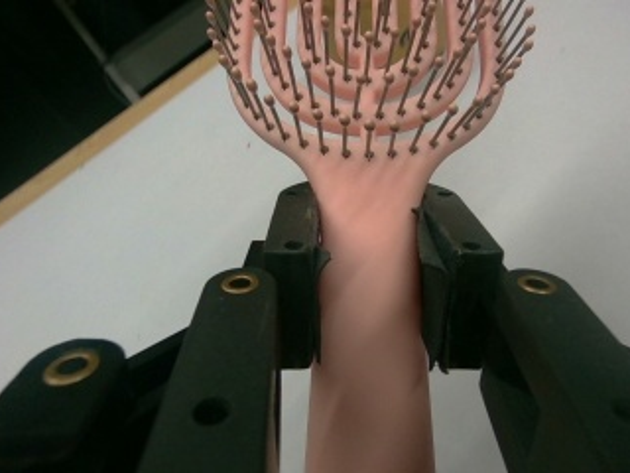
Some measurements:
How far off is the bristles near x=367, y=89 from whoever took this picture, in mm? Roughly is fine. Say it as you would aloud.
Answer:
Ninety-five millimetres
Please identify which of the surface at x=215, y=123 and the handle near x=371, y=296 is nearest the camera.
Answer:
The handle near x=371, y=296
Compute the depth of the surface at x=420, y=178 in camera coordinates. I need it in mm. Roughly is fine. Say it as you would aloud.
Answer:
Ninety-four millimetres
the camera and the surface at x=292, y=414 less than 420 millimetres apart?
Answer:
Yes
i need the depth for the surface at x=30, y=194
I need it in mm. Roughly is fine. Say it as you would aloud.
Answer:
Four hundred nineteen millimetres
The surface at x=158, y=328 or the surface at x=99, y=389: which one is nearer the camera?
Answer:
The surface at x=99, y=389
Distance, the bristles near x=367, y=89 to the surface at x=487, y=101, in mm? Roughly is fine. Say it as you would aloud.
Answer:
Twenty-seven millimetres
